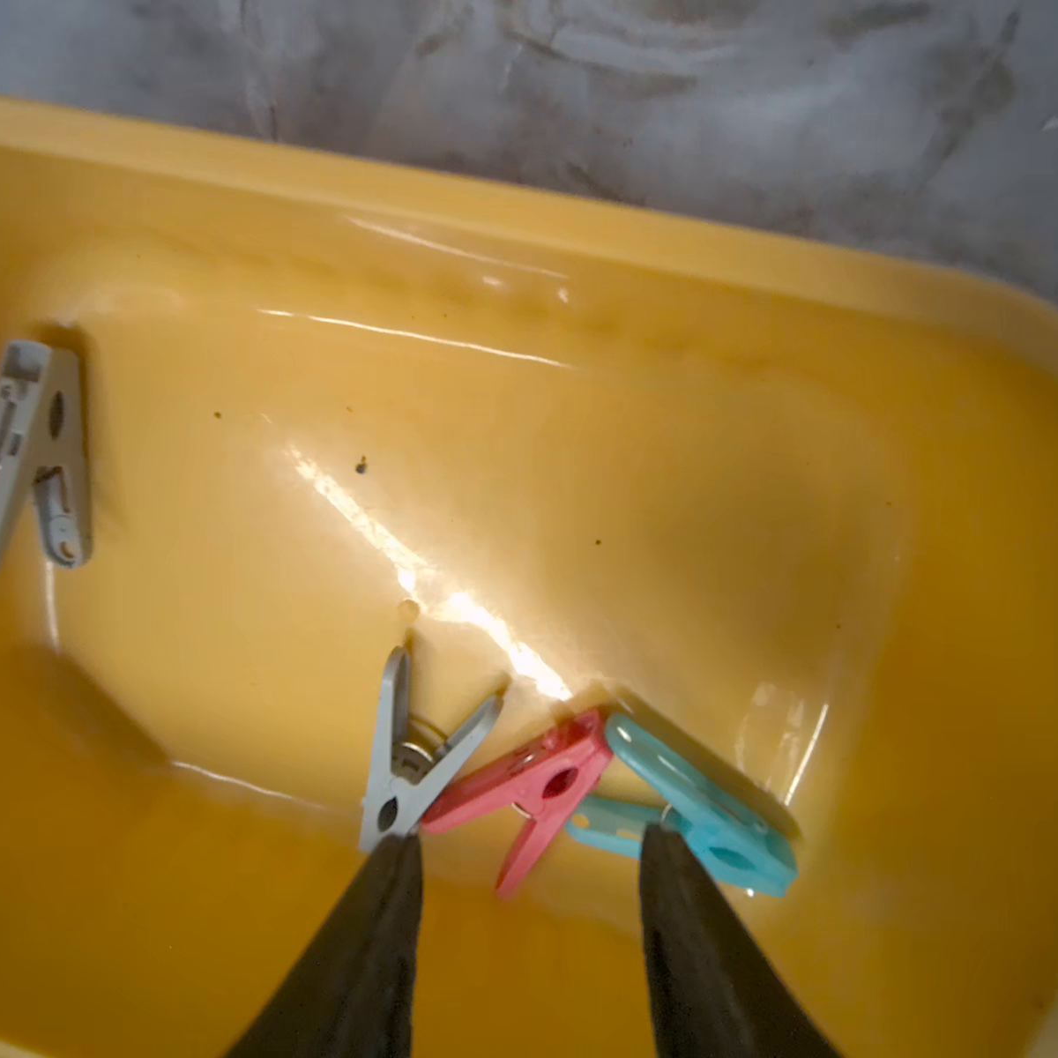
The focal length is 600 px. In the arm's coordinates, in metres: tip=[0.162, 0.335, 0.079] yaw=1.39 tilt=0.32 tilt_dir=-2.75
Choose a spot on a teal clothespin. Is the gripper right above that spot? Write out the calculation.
Teal clothespin: at (707, 816)
Spot straight below the gripper: (578, 690)
Error right in the picture ≈ 0.033 m
Error up in the picture ≈ -0.023 m
Picture right, in the arm's axes = (cos(yaw), sin(yaw)) = (cos(1.39), sin(1.39)) = (0.180, 0.984)
Picture up, in the arm's axes = (-sin(yaw), cos(yaw)) = (-0.984, 0.180)
Move = error right × picture right + error up × picture up = 0.033 × (0.180, 0.984) + (-0.023) × (-0.984, 0.180) = (0.029, 0.028) m
New position = tip + move = (0.162, 0.335) + (0.029, 0.028) = (0.191, 0.363) m
Distance to move = √(0.029² + 0.028²) = 0.040 m
Lined up (within 0.02 m)? 0.040 ≥ 0.02, so no
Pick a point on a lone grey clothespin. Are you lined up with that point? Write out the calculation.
Lone grey clothespin: at (15, 464)
Spot straight below the gripper: (578, 690)
Error right in the picture ≈ -0.131 m
Error up in the picture ≈ 0.053 m
Picture right, in the arm's axes = (cos(yaw), sin(yaw)) = (cos(1.39), sin(1.39)) = (0.180, 0.984)
Picture up, in the arm's axes = (-sin(yaw), cos(yaw)) = (-0.984, 0.180)
Move = error right × picture right + error up × picture up = -0.131 × (0.180, 0.984) + 0.053 × (-0.984, 0.180) = (-0.076, -0.119) m
New position = tip + move = (0.162, 0.335) + (-0.076, -0.119) = (0.086, 0.216) m
Distance to move = √((-0.076)² + (-0.119)²) = 0.141 m
Lined up (within 0.02 m)? 0.141 ≥ 0.02, so no
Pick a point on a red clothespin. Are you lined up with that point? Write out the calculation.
Red clothespin: at (529, 778)
Spot straight below the gripper: (578, 690)
Error right in the picture ≈ -0.011 m
Error up in the picture ≈ -0.018 m
Picture right, in the arm's axes = (cos(yaw), sin(yaw)) = (cos(1.39), sin(1.39)) = (0.180, 0.984)
Picture up, in the arm's axes = (-sin(yaw), cos(yaw)) = (-0.984, 0.180)
Move = error right × picture right + error up × picture up = -0.011 × (0.180, 0.984) + (-0.018) × (-0.984, 0.180) = (0.016, -0.014) m
New position = tip + move = (0.162, 0.335) + (0.016, -0.014) = (0.178, 0.321) m
Distance to move = √(0.016² + (-0.014)²) = 0.021 m
Lined up (within 0.02 m)? 0.021 ≥ 0.02, so no
